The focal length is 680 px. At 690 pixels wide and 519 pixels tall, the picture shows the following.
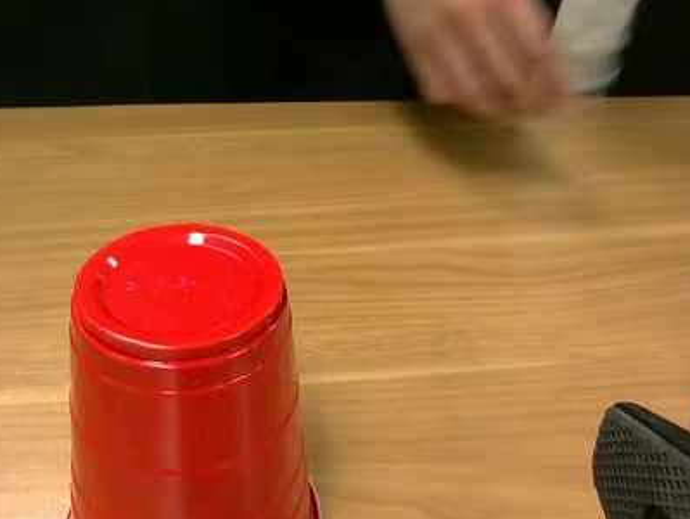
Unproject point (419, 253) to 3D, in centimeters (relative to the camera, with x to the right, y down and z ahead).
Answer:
(4.4, -0.4, 42.2)

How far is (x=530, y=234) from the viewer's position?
0.453 metres

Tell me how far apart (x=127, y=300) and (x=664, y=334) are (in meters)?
0.300

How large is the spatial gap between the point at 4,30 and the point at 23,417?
0.382 meters

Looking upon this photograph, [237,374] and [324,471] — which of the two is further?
[324,471]

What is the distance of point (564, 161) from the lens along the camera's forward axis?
21.64 inches

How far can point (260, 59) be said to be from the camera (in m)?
0.589

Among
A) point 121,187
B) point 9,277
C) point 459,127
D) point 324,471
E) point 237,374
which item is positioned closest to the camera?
point 237,374

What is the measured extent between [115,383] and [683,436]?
0.138 m

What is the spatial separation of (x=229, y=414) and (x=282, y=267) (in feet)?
0.709

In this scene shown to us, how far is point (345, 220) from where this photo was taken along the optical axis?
1.469 feet

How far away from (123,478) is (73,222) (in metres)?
0.267

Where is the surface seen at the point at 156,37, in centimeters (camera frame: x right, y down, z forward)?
(-16.1, -19.1, 55.6)

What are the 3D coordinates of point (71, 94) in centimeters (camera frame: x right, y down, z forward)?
(-24.1, -14.6, 56.8)

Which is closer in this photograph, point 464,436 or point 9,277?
point 464,436

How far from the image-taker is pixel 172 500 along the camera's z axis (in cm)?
19.2

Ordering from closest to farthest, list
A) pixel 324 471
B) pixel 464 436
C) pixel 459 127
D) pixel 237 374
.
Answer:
pixel 237 374 → pixel 324 471 → pixel 464 436 → pixel 459 127

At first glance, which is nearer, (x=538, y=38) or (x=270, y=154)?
(x=538, y=38)

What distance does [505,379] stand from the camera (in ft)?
1.109

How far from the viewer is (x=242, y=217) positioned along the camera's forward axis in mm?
439

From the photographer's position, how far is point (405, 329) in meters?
0.363

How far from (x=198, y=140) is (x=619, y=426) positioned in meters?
0.483

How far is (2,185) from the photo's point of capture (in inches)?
17.52
